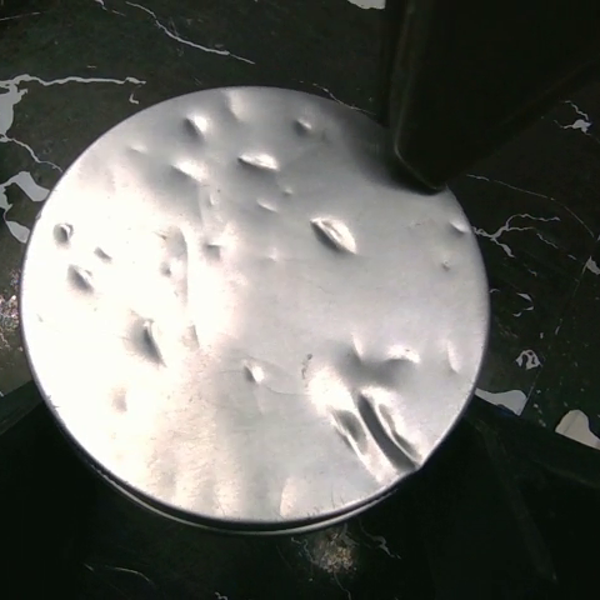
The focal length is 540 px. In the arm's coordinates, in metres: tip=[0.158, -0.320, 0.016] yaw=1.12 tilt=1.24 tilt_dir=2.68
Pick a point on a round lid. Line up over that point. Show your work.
Round lid: pixel (253, 294)
Going straight down, the gripper lands at: (248, 369)
Error right in the picture ≈ 0.000 m
Error up in the picture ≈ -0.001 m
Picture right, in the arm's axes = (cos(yaw), sin(yaw)) = (cos(1.12), sin(1.12)) = (0.436, 0.900)
Picture up, in the arm's axes = (-sin(yaw), cos(yaw)) = (-0.900, 0.436)
Move = error right * picture right + error up * picture up = 0.000 * (0.436, 0.900) + (-0.001) * (-0.900, 0.436) = (0.001, 0.000) m
New position = tip + move = (0.158, -0.320) + (0.001, 0.000) = (0.159, -0.320) m
Distance to move = sqrt(0.001^2 + 0.000^2) = 0.001 m
Lined up before moving (within 0.02 m)? 0.001 < 0.02, so yes
